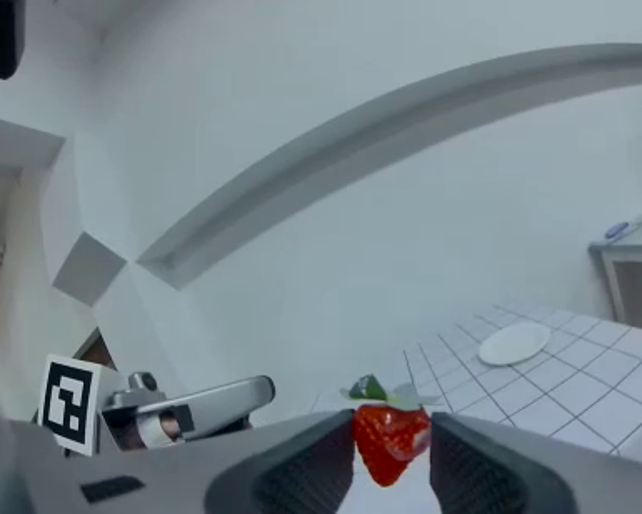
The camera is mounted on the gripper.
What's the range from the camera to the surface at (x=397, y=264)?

Approximately 804 millimeters.

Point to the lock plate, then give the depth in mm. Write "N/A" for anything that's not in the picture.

N/A

